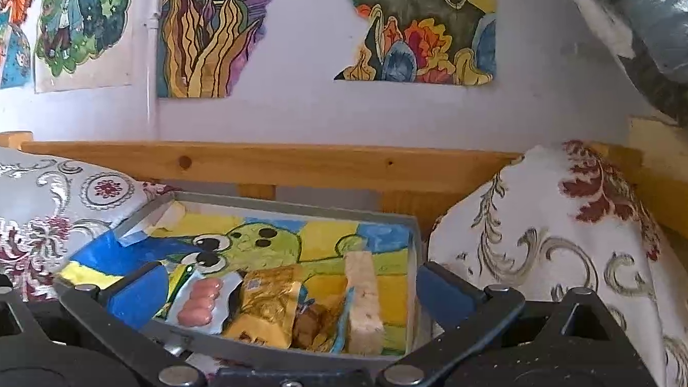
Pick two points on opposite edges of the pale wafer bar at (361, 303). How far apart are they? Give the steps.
True span ≈ 2.7 cm
Edge pixels: (346, 303), (379, 303)
Apparent span = 379 - 346 = 33 px
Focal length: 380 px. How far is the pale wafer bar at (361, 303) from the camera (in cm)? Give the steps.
Depth = focal length · true span / apparent span = 380 · 2.7 / 33 = 31.1 cm
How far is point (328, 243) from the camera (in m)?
0.461
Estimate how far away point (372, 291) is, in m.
0.313
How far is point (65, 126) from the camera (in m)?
0.644
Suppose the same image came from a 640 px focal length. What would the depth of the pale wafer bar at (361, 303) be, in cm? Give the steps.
Depth = focal length · true span / apparent span = 640 · 2.7 / 33 = 52.4 cm
